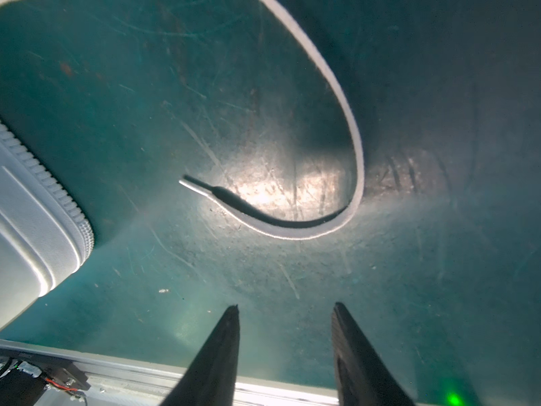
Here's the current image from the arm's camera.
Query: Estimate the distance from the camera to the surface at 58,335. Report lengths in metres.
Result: ~0.335 metres
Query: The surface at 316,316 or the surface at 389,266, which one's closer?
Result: the surface at 389,266
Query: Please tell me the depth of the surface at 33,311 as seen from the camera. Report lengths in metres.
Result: ~0.312 metres
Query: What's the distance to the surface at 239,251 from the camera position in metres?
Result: ~0.158 metres
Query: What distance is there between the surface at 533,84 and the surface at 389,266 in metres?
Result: ~0.097 metres
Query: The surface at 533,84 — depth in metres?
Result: ~0.074 metres
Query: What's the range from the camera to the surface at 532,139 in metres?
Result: ~0.083 metres
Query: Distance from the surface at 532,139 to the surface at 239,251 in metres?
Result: ~0.154 metres
